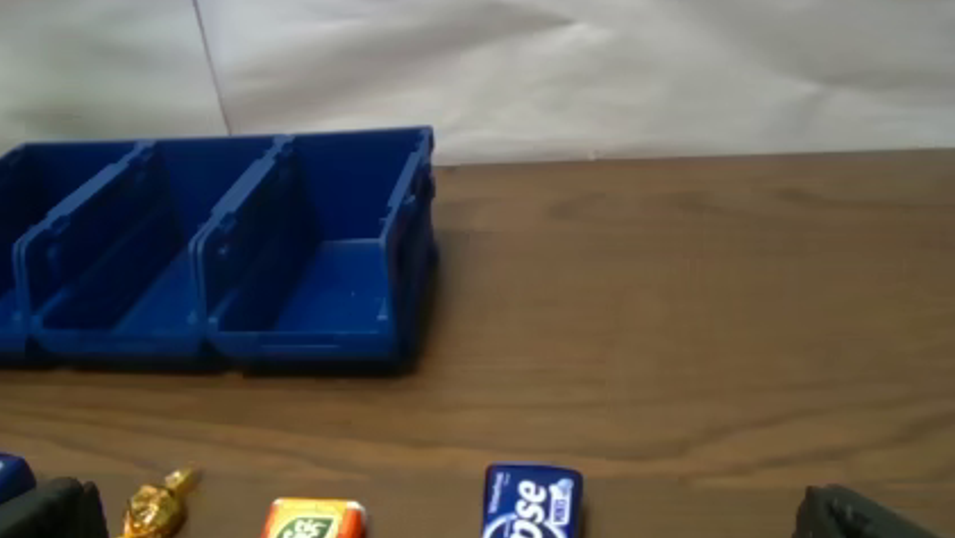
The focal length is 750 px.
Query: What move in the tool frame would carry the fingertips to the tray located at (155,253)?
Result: left: 20.8 centimeters; down: 15.7 centimeters; forward: 36.0 centimeters
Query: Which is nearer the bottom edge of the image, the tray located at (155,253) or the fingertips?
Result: the fingertips
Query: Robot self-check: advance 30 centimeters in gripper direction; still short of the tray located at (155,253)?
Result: yep
